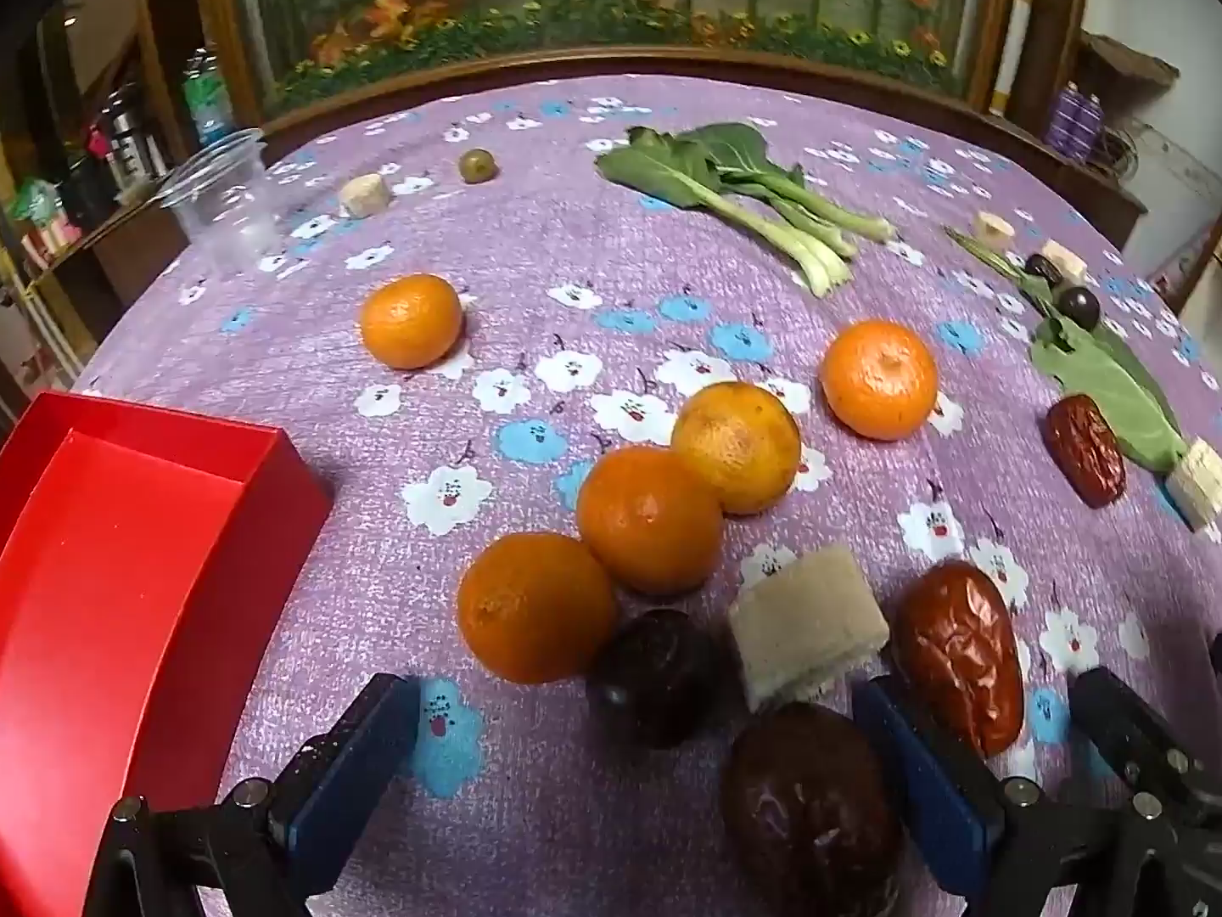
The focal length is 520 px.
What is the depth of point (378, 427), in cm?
15.2
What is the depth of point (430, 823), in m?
0.094
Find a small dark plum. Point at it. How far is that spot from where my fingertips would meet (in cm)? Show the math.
Where the fingertips would meet: pixel (635, 662), depth: about 13.1 cm
Small dark plum: pixel (660, 677), depth: about 9.5 cm
Ahead = object depth - fingertip depth = 9.5 - 13.1 = -3.6 cm
Right of the fingertips: about 0.5 cm
Down from the fingertips: about -0.7 cm
Distance = sqrt(ahead^2 + right^2 + down^2) = sqrt((-3.6)^2 + 0.5^2 + (-0.7)^2) = 3.7 cm
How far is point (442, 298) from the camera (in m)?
0.152
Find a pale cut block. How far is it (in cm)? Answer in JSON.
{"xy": [809, 626], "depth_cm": 9.2}
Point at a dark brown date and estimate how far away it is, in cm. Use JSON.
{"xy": [813, 821], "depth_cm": 7.3}
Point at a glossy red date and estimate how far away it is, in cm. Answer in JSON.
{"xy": [961, 655], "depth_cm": 9.0}
